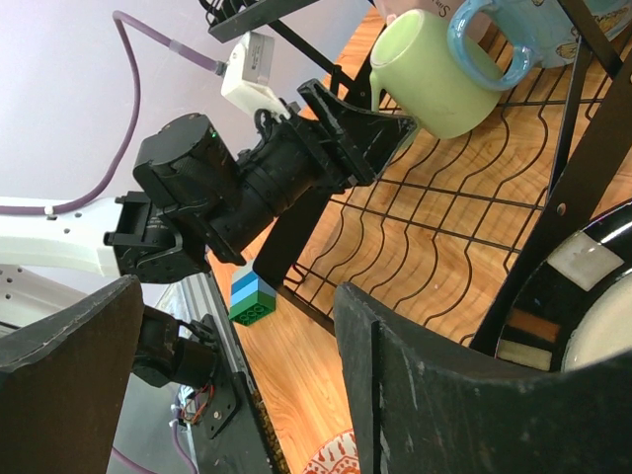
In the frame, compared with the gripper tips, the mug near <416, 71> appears higher.
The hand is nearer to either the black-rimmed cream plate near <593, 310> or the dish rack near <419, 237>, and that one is the black-rimmed cream plate.
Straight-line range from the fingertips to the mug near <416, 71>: 298 millimeters.
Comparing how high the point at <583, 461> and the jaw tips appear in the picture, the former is lower.
